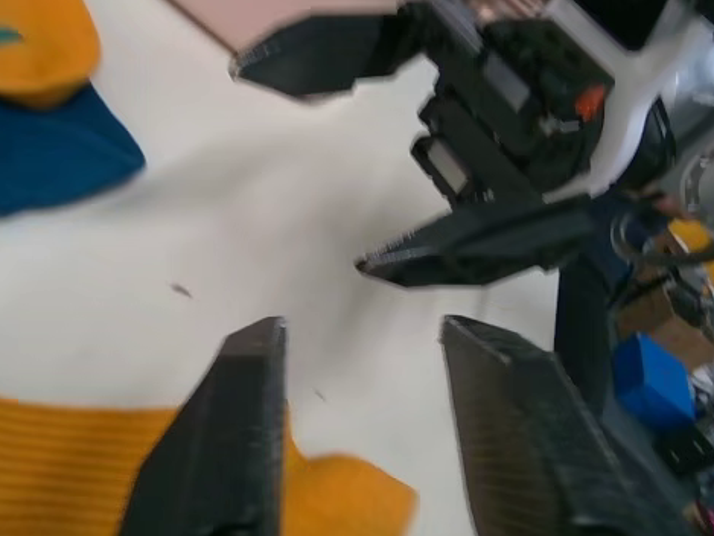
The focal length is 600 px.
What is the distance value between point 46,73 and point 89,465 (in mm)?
154

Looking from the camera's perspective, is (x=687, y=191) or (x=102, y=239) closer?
(x=102, y=239)

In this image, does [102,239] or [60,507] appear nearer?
[60,507]

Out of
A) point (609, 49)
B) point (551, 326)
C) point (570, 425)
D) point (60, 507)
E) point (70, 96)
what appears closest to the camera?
point (570, 425)

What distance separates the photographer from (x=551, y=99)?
0.589ft

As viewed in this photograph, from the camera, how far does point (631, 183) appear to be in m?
0.234

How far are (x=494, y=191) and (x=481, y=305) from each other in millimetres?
129

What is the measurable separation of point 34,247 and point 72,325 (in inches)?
1.17

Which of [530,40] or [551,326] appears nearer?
[530,40]

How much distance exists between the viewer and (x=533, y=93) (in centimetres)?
18.3

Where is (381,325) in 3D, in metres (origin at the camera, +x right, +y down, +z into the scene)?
(0.010, 0.024, 0.254)

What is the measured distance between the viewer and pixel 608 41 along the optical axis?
0.178 m

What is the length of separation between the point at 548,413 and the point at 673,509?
0.015 m

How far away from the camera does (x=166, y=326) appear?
0.609 feet

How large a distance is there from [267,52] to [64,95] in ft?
0.322

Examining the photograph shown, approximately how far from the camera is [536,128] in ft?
0.611

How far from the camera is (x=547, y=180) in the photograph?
0.639 ft

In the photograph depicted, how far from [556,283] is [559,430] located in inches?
14.21

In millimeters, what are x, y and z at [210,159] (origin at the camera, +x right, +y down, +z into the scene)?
(-66, -49, 265)

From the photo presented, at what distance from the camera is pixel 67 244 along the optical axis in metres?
0.183

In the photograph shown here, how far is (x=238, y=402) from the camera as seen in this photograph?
0.068 m

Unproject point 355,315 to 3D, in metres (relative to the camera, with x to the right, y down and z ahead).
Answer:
(-0.001, 0.020, 0.249)

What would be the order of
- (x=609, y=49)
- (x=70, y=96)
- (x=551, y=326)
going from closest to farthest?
(x=609, y=49) < (x=70, y=96) < (x=551, y=326)
